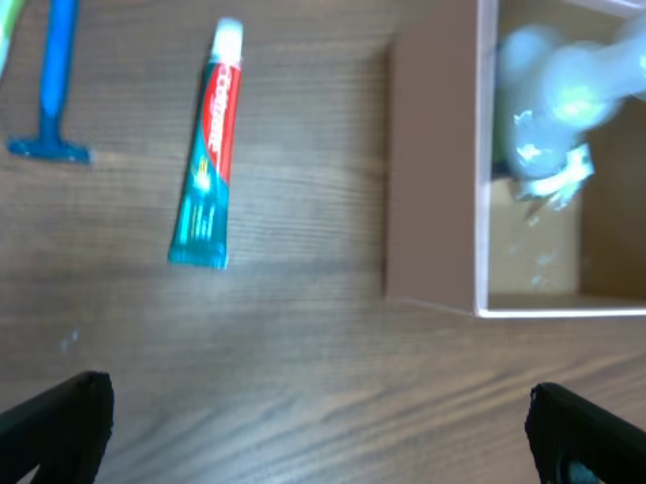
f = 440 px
Q: Would the spot at pixel (x=509, y=244) be more than 30 in from the camera in this shot? Answer yes or no.
A: no
Q: please estimate depth for the spot at pixel (x=128, y=394)
I need it in inches. Just the number.
A: 10.0
Q: If you measured straight from the spot at pixel (x=128, y=394) to the spot at pixel (x=463, y=242) with a ruler, what would you get, in inches? Just the number.
A: 8.3
